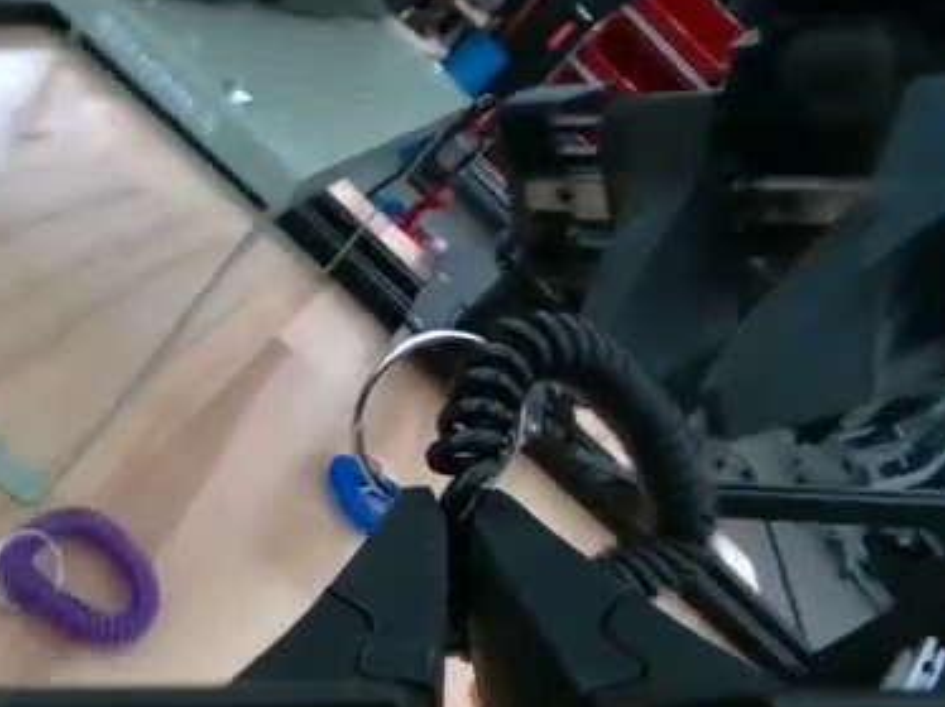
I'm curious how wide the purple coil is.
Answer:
~5.2 cm
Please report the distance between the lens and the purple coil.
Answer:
~28.1 cm
